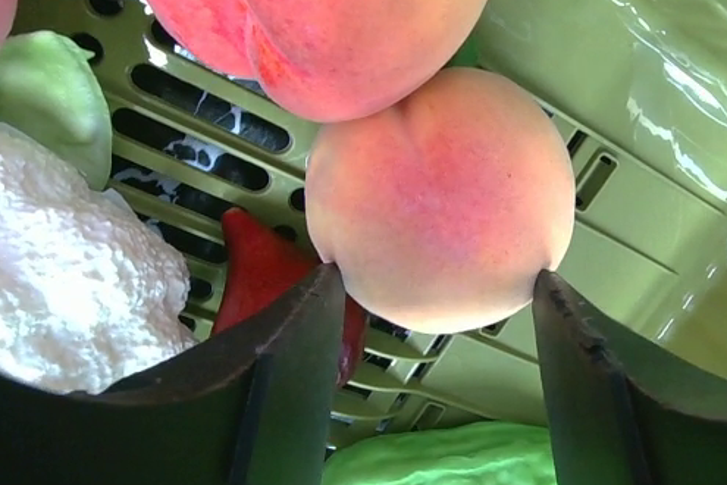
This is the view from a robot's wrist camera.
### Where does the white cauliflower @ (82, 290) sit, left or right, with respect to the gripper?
The white cauliflower @ (82, 290)? left.

